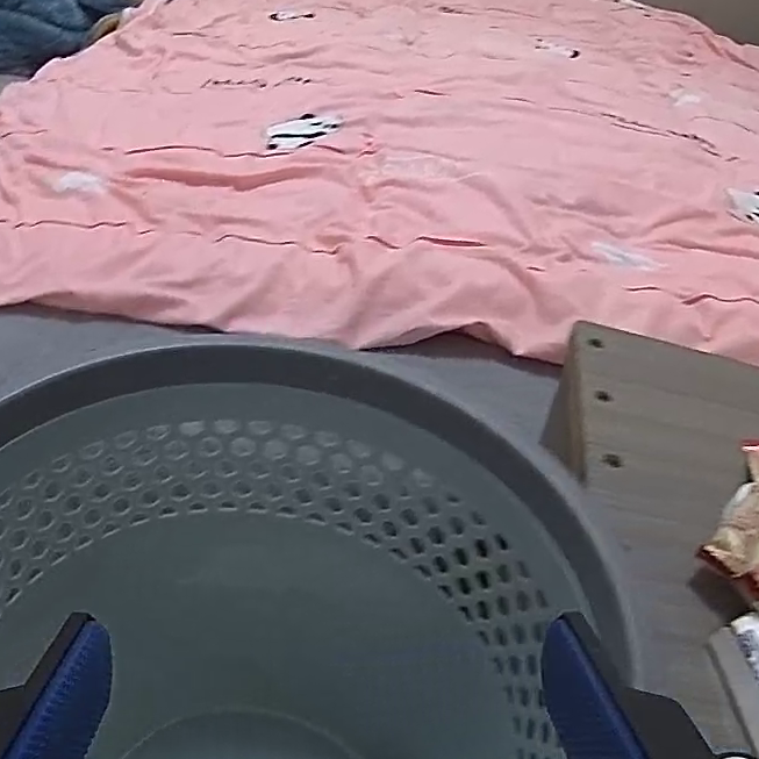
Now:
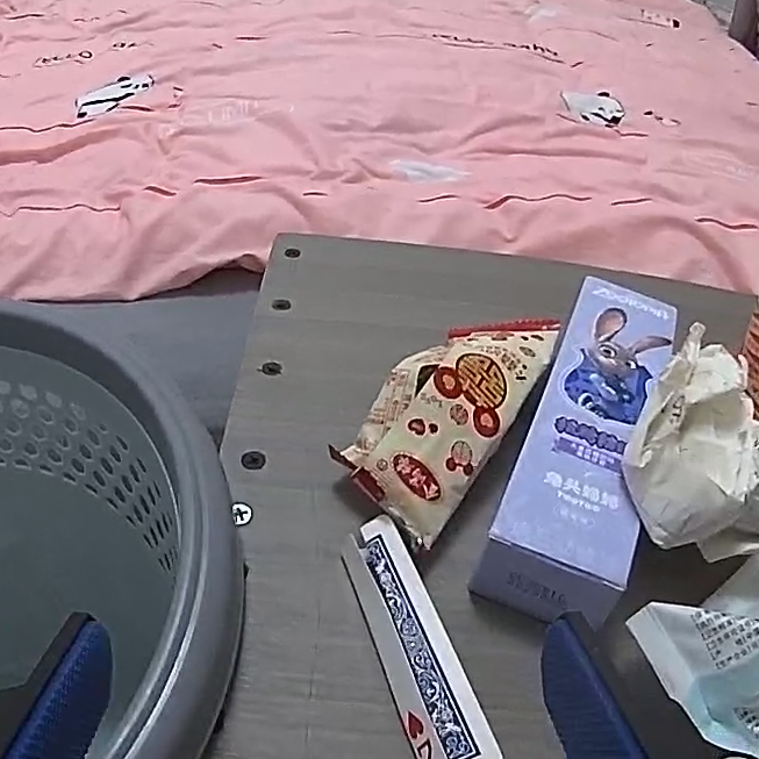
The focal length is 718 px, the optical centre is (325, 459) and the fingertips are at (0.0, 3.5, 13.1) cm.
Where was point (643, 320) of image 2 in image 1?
out of view
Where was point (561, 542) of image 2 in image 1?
out of view
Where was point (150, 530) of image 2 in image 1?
[480, 604]
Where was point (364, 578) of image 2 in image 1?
[737, 666]
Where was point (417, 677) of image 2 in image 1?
out of view
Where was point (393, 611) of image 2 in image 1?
out of view
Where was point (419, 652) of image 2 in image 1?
out of view
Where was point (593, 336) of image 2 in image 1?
out of view
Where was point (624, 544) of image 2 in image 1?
out of view
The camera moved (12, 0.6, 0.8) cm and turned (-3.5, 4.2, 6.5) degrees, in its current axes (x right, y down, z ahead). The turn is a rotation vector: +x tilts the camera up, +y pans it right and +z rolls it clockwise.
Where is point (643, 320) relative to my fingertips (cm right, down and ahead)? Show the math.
Match in image 1: out of view, so can't triangulate
Depth by eye ≈ 26.7 cm
Right of the camera ≈ 12.9 cm
Down from the camera ≈ -5.7 cm
From the fingertips = (right, down, depth) − fingertips = (12.9, -5.7, 26.7) − (0.0, 3.5, 13.1) = (12.9, -9.2, 13.6) cm
Is that point where the fingertips would close? no
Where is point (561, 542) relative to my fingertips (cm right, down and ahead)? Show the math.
Match in image 1: out of view, so can't triangulate
Depth by eye ≈ 19.7 cm
Right of the camera ≈ 6.8 cm
Down from the camera ≈ 2.4 cm
From the fingertips = (right, down, depth) − fingertips = (6.8, 2.4, 19.7) − (0.0, 3.5, 13.1) = (6.8, -1.1, 6.6) cm
Is that point where the fingertips would close? no
